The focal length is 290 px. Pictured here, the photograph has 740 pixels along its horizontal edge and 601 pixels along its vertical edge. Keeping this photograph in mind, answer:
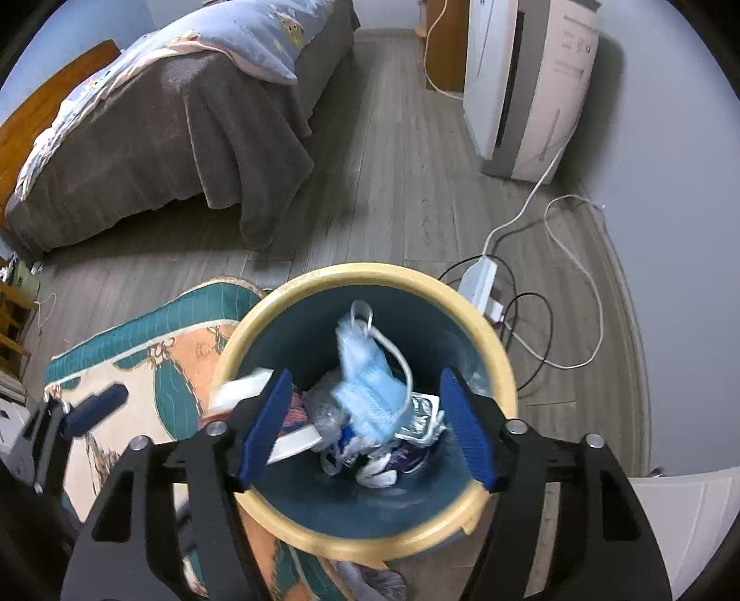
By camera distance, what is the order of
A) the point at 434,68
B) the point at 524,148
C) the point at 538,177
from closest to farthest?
1. the point at 524,148
2. the point at 538,177
3. the point at 434,68

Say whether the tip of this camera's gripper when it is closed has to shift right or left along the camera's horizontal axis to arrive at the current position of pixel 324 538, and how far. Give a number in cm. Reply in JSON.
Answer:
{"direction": "left", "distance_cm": 3.3}

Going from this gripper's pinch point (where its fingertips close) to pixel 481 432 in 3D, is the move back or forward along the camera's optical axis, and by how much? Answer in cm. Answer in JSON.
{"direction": "back", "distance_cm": 5.5}

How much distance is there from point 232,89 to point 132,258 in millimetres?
651

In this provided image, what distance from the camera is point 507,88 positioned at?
444mm

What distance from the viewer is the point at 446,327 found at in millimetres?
257

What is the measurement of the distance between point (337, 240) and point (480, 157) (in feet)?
1.528

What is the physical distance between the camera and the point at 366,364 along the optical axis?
0.991 ft

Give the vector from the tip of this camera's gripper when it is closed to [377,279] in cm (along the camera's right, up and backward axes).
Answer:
(0.9, 5.7, -13.0)

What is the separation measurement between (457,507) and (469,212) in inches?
24.33

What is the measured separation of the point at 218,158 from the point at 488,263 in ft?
1.743

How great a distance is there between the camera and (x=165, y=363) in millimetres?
262

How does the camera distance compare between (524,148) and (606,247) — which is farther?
(524,148)

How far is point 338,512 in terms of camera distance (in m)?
0.229

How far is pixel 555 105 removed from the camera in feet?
1.421

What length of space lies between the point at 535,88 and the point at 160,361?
2.753ft

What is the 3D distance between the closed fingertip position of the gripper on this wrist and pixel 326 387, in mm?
241

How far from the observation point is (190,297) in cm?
29.4

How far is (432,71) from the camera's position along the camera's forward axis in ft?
2.906

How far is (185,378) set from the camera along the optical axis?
25.3 cm

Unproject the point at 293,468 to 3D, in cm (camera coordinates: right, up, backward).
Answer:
(-8.4, -19.1, -28.3)

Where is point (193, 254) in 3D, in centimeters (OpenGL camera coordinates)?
(-45.5, 12.6, -64.4)

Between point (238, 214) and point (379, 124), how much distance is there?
1.829 ft

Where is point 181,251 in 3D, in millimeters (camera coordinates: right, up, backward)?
(-507, 142, -657)

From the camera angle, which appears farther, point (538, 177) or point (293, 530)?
point (538, 177)

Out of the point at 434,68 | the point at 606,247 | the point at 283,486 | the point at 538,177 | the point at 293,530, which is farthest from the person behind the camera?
the point at 434,68
